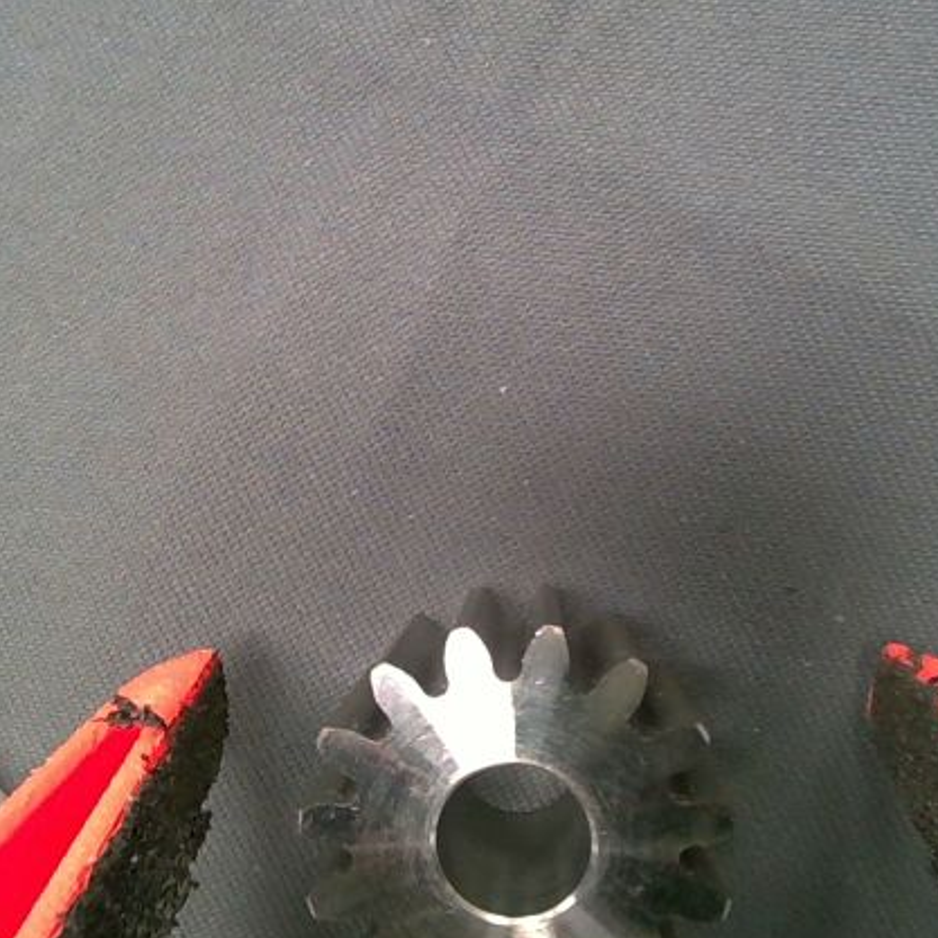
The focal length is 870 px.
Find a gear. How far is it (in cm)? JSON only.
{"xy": [520, 833], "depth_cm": 9.6}
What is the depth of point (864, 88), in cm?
10.1
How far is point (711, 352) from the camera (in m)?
0.104
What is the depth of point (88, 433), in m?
0.107
